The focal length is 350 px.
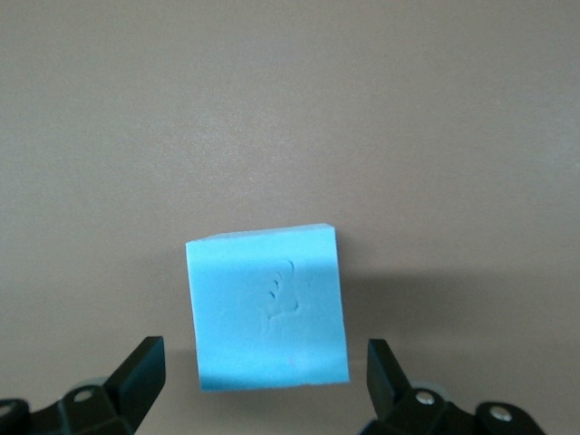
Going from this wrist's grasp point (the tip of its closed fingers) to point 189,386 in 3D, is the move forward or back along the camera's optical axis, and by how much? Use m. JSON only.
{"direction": "forward", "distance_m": 0.035}

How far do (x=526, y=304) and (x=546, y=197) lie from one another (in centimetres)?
6.1

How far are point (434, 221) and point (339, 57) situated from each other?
106 mm

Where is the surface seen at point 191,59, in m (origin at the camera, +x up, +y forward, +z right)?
(0.092, 0.201, -0.058)

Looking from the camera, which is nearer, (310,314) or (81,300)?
(310,314)

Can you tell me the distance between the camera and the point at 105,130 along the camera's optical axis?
7.98 inches

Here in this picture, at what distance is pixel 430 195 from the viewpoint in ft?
0.64

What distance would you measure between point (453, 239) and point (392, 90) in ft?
0.29

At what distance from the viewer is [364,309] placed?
19.5 centimetres

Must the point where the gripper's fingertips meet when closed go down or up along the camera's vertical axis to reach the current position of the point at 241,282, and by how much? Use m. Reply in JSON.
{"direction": "up", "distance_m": 0.035}

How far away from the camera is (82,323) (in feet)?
0.66

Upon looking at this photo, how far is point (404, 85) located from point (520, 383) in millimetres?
177

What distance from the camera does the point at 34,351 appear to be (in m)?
0.20

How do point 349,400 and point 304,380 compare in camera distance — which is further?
point 349,400

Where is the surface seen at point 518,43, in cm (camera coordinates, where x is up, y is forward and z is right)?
(9.8, 19.3, 12.6)

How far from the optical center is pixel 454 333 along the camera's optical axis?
0.19 meters

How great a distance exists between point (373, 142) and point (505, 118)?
0.242 ft

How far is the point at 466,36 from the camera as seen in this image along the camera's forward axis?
0.19 metres

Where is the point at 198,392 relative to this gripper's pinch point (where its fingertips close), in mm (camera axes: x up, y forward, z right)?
(-40, 35, -43)

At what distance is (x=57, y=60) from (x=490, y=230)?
26.7 centimetres

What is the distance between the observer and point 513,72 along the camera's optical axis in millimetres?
193

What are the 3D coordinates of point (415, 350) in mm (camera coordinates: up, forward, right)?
(-73, 194, 69)

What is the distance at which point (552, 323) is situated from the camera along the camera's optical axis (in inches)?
7.52

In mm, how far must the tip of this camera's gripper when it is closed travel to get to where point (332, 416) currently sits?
69

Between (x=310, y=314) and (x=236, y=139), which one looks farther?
(x=236, y=139)
